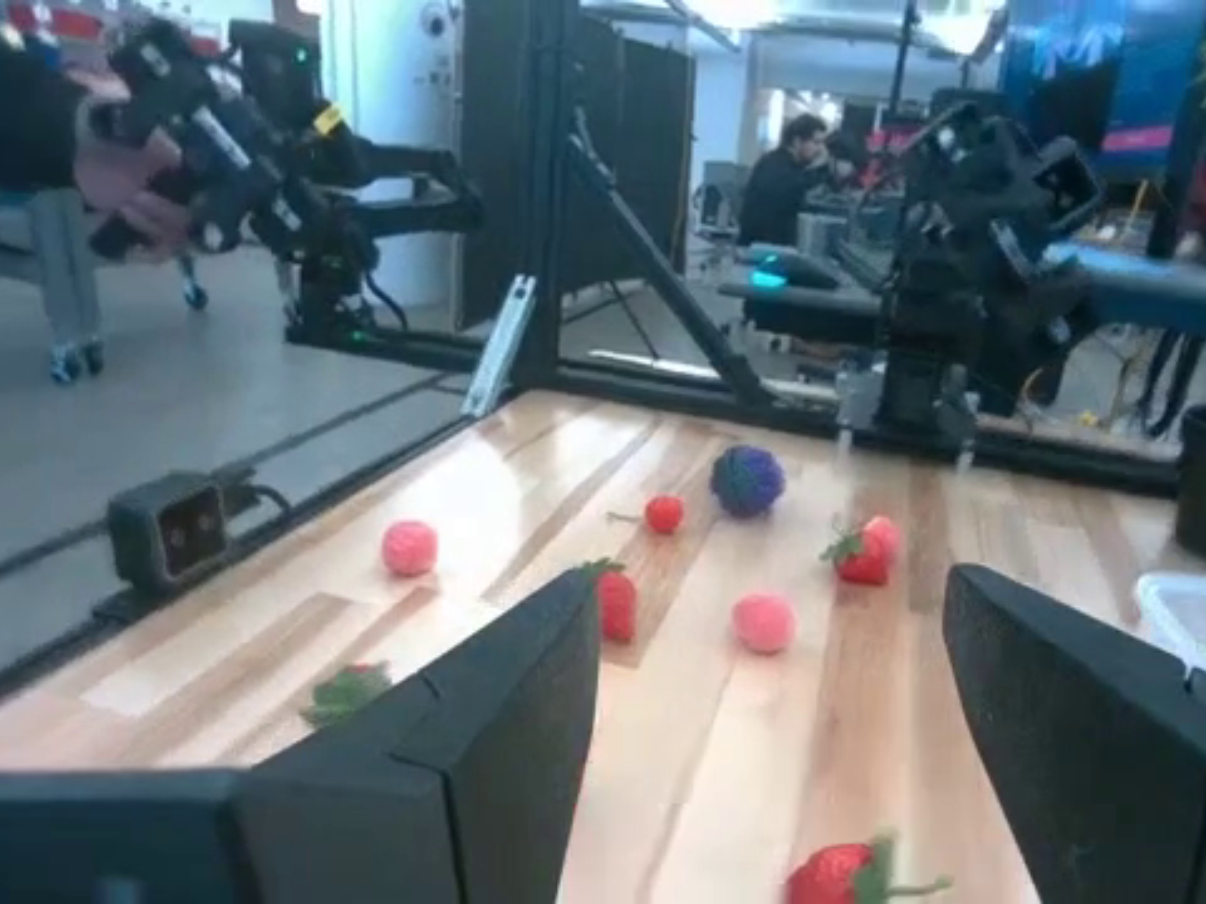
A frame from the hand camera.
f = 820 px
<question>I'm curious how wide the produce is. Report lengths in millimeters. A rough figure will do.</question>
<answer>33 millimetres</answer>
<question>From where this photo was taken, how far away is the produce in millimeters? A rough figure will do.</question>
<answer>421 millimetres</answer>
